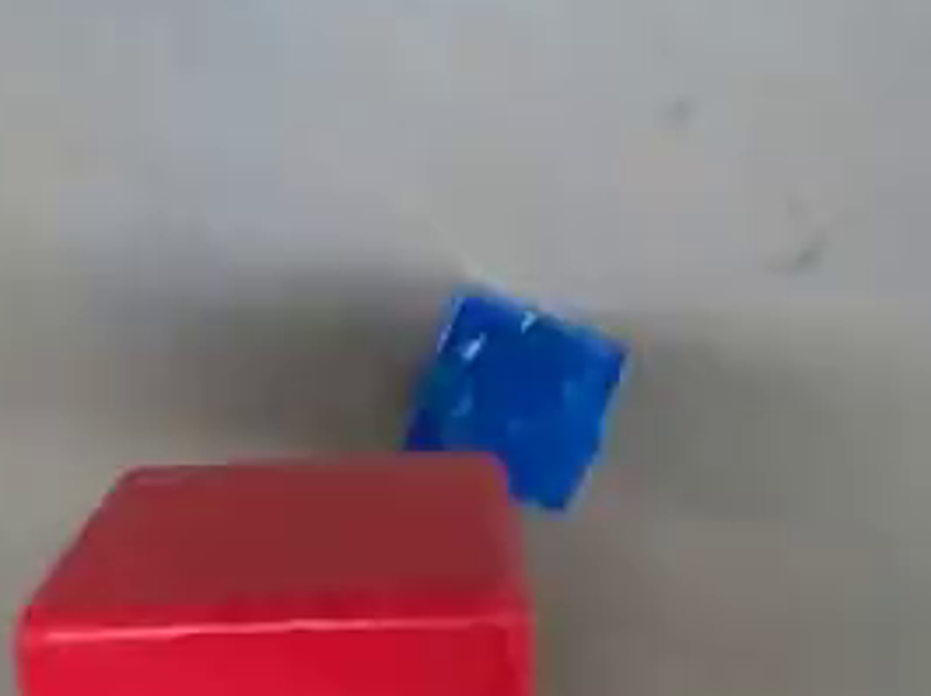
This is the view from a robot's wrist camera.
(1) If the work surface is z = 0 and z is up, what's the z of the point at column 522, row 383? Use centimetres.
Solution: 3.2cm.
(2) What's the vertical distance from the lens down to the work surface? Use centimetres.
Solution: 26.4cm.
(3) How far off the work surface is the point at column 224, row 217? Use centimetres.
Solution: 0.0cm.
